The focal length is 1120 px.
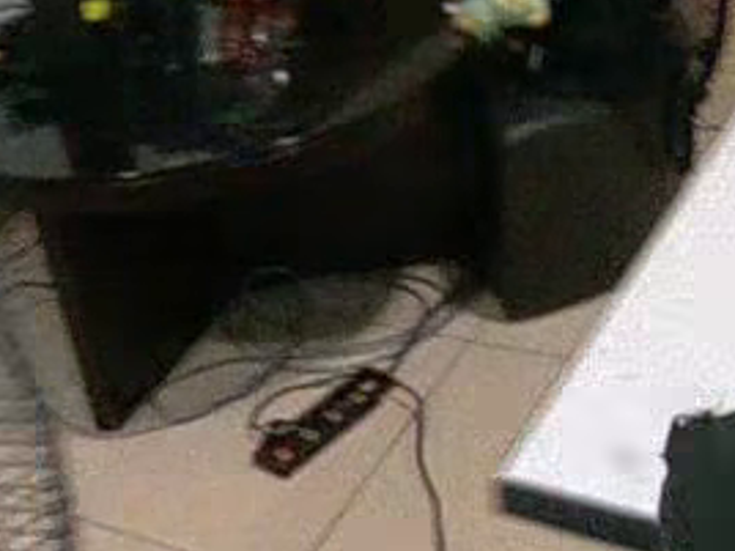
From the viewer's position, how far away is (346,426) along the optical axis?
4.467 ft

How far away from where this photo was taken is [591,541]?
0.334 meters

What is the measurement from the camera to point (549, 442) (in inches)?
14.37

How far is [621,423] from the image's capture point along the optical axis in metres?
0.370

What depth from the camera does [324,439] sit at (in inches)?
52.70

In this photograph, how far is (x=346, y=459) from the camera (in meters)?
1.306

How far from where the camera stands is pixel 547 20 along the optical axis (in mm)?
1414

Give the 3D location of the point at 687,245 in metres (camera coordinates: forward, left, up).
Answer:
(0.466, -0.125, 0.011)

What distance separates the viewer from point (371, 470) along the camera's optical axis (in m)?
1.284

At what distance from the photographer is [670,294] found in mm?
437
